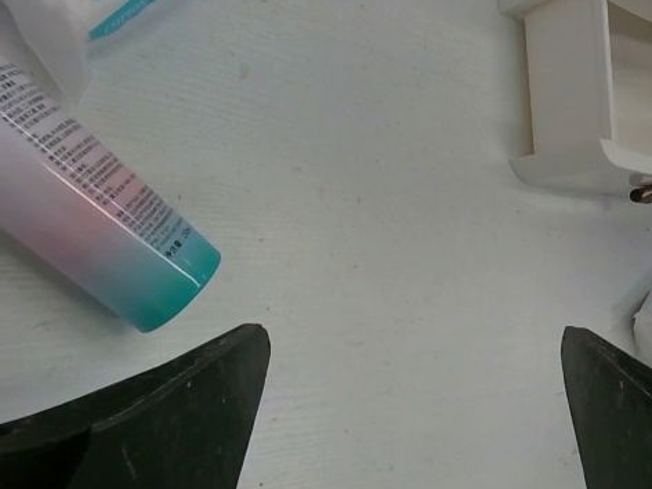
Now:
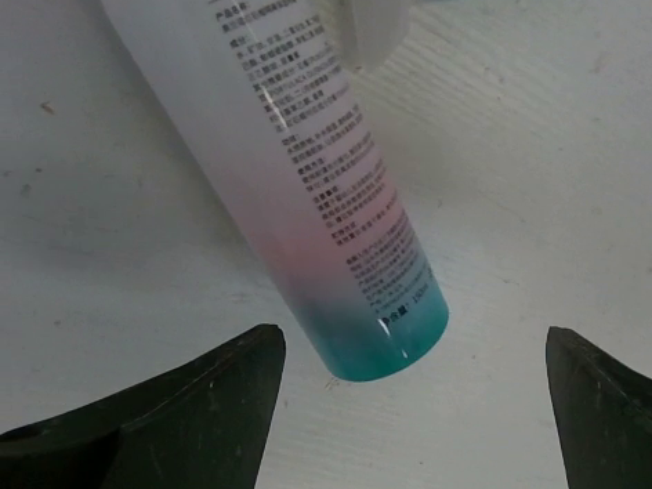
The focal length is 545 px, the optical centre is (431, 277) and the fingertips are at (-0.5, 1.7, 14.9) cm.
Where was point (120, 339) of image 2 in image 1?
out of view
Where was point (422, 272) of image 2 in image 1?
[181, 220]
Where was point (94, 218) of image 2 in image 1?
out of view
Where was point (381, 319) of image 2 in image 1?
[164, 255]
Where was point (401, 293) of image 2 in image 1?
[170, 232]
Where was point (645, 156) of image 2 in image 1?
[310, 122]
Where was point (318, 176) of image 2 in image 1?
[66, 158]
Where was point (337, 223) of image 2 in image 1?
[96, 188]
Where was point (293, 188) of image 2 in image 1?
[50, 171]
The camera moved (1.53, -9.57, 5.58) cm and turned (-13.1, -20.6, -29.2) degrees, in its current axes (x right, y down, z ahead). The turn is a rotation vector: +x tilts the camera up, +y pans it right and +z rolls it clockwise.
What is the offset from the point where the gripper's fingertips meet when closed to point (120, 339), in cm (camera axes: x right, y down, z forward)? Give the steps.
Same point in image 1: out of view, so can't triangulate
Depth by eye: about 18.0 cm
Right of the camera = (x - centre x) * depth / focal length = (120 - 431) * 18.0 / 545 = -10.3 cm
Down from the camera = (y - centre y) * depth / focal length = (339 - 277) * 18.0 / 545 = 2.0 cm
Offset = (right, down, depth) - fingertips = (-10.3, 2.0, 18.0) - (-0.5, 1.7, 14.9) = (-9.8, 0.3, 3.1) cm
Between the fingers? no
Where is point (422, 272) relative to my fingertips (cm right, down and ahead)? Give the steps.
Same point in image 1: (181, 220)
Lens distortion: small
With the camera's turn undone = (181, 220) rotated by (13.1, 20.6, 29.2) degrees = (465, 35)
Parallax in y = 35 - 272 = -237 px
Pixels from centre = 35 - 277 = -242 px
Depth = (focal length * move down - pixels from centre * move ahead) / parallax = (545 * (-9.57) - (-242) * 5.58) / (-237) = (-5215.65 - (-1350.36)) / (-237) = -3865.29 / (-237) = 16.3 cm
Right of the camera = (x - centre x) * depth / focal length = (422 - 431) * 16.3 / 545 = -0.3 cm
Down from the camera = (y - centre y) * depth / focal length = (272 - 277) * 16.3 / 545 = -0.1 cm
Offset = (right, down, depth) - fingertips = (-0.3, -0.1, 16.3) - (-0.5, 1.7, 14.9) = (0.2, -1.8, 1.4) cm
Between the fingers? no
